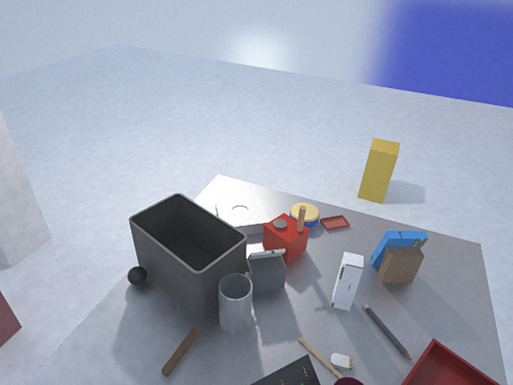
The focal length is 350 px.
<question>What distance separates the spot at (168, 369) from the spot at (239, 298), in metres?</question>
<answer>roughly 0.192 meters</answer>
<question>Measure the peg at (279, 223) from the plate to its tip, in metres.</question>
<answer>roughly 0.007 meters</answer>
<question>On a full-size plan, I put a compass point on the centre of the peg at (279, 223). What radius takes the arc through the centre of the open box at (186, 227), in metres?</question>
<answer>roughly 0.237 meters</answer>
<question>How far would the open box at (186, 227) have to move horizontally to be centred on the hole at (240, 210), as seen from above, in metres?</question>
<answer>roughly 0.235 meters</answer>
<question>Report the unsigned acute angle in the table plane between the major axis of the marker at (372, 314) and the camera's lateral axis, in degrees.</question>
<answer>roughly 64 deg</answer>
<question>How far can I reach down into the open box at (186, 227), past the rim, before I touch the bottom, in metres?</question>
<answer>roughly 0.146 meters</answer>
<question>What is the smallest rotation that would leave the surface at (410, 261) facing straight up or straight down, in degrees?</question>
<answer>roughly 88 deg</answer>
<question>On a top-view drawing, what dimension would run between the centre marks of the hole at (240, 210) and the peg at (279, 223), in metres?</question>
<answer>roughly 0.145 meters</answer>
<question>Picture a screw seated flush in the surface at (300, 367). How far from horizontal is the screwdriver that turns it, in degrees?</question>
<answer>roughly 56 deg</answer>
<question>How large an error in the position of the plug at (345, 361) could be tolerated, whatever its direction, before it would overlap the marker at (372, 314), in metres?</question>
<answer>roughly 0.098 meters</answer>
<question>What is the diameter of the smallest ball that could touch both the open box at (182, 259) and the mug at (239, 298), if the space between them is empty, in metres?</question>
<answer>roughly 0.008 meters</answer>
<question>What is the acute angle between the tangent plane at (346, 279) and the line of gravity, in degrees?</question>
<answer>roughly 0 deg</answer>
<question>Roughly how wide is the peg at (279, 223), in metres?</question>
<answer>roughly 0.034 meters</answer>
